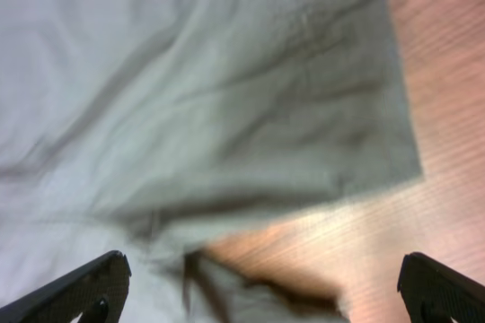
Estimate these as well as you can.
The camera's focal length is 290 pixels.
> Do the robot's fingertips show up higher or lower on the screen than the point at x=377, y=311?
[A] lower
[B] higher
B
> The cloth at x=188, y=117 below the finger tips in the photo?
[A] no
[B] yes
A
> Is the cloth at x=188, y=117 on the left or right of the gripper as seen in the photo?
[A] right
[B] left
B
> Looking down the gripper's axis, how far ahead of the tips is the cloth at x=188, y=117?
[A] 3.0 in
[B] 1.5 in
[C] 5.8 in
C
